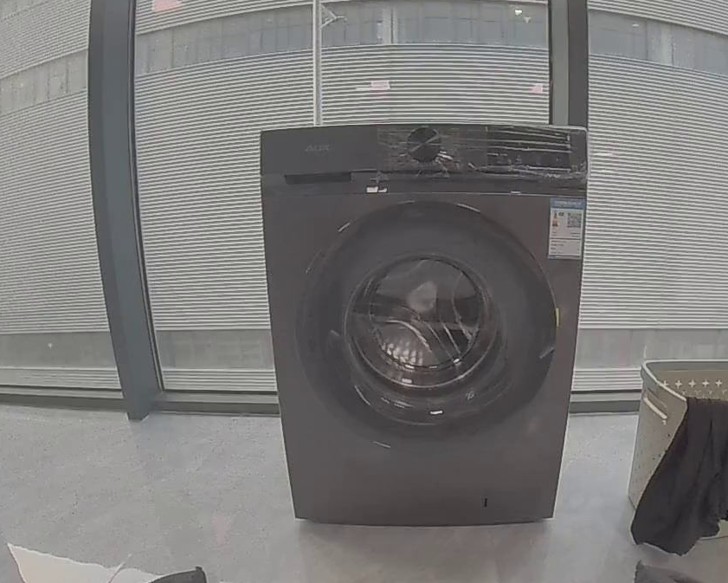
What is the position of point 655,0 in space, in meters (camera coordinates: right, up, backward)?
(0.938, 1.014, -1.199)

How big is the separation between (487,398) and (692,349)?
44.63 inches

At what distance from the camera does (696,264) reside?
1.35 metres

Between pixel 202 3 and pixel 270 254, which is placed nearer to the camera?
pixel 270 254

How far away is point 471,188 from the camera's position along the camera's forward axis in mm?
763

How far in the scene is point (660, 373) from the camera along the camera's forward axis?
2.995 ft

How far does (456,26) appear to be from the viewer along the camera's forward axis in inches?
51.76

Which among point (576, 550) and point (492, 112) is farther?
point (492, 112)

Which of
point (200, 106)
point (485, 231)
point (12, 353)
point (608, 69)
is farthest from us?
point (12, 353)

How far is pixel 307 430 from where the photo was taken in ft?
2.92

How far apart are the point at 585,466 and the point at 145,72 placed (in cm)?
190.2

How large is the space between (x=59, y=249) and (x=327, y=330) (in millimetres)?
1382

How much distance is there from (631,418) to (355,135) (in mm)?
1296

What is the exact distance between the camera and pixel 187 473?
1182 mm

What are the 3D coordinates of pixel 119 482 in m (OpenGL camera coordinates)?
(-0.709, -0.519, -1.133)

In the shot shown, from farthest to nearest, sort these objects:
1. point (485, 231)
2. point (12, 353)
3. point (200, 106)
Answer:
1. point (12, 353)
2. point (200, 106)
3. point (485, 231)

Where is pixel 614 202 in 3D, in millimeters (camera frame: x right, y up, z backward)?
(818, 314, -1359)

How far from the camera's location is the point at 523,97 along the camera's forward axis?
4.371 feet

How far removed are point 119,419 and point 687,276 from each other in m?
2.14

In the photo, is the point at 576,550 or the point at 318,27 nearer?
the point at 576,550

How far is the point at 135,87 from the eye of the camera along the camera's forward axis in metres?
1.47

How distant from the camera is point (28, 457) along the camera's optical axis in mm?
1247

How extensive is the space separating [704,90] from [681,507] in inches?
54.05
